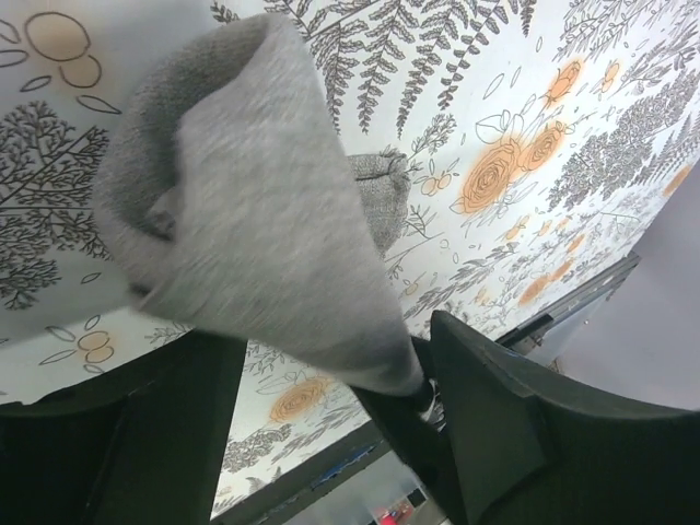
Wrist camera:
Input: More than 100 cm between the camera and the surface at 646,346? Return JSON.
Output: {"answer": false}
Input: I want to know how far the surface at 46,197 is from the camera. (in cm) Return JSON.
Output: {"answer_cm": 10.7}
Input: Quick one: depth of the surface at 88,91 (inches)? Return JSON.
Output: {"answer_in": 3.9}
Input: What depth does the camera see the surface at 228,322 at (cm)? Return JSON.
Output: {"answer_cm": 9.4}
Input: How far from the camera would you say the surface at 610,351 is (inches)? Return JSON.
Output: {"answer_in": 26.8}
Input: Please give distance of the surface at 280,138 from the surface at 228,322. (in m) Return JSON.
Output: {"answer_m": 0.041}
